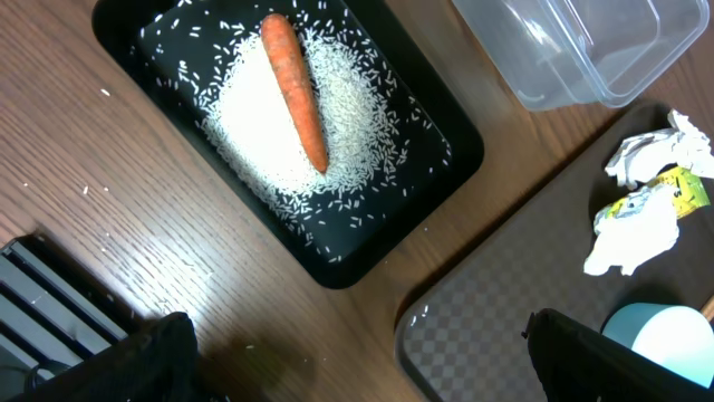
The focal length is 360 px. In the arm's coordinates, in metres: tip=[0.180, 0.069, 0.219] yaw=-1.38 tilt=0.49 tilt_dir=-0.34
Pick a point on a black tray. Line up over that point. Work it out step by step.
Black tray: at (447, 141)
Spot straight below the gripper: (290, 231)
Gap right in the image: about 0.146 m
Gap up in the image: about 0.082 m
Image right, in the arm's axes = (cos(yaw), sin(yaw)) = (cos(-1.38), sin(-1.38)) = (0.190, -0.982)
Image up, in the arm's axes = (-sin(yaw), cos(yaw)) = (0.982, 0.190)
Move = gap right * image right + gap up * image up = 0.146 * (0.190, -0.982) + 0.082 * (0.982, 0.190) = (0.108, -0.128) m
New position = tip + move = (0.180, 0.069) + (0.108, -0.128) = (0.288, -0.059) m
Length of the move = sqrt(0.108^2 + (-0.128)^2) = 0.167 m
Lined up before moving (within 0.02 m)? 0.167 >= 0.02, so no
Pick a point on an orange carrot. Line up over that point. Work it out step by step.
Orange carrot: at (281, 45)
Spot straight below the gripper: (290, 231)
Gap right in the image: about -0.009 m
Gap up in the image: about 0.147 m
Image right, in the arm's axes = (cos(yaw), sin(yaw)) = (cos(-1.38), sin(-1.38)) = (0.190, -0.982)
Image up, in the arm's axes = (-sin(yaw), cos(yaw)) = (0.982, 0.190)
Move = gap right * image right + gap up * image up = -0.009 * (0.190, -0.982) + 0.147 * (0.982, 0.190) = (0.143, 0.037) m
New position = tip + move = (0.180, 0.069) + (0.143, 0.037) = (0.323, 0.106) m
Length of the move = sqrt(0.143^2 + 0.037^2) = 0.148 m
Lined up before moving (within 0.02 m)? 0.148 >= 0.02, so no
